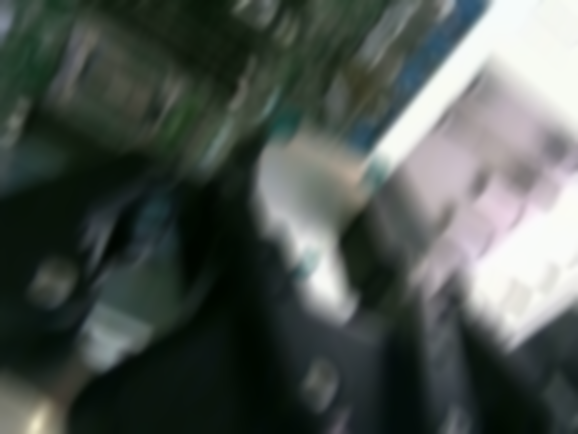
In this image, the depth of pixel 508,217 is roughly 40.9 centimeters.
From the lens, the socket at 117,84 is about 32.9 centimeters away.
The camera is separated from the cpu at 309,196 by 14.3 centimeters.
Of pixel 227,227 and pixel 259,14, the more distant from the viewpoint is pixel 259,14.
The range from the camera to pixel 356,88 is 25.5 centimeters.
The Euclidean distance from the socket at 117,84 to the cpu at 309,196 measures 26.1 centimeters.
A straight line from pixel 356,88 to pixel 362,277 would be 16.0 centimeters long.
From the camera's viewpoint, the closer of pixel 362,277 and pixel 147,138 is pixel 362,277.
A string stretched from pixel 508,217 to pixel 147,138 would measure 35.9 centimeters.
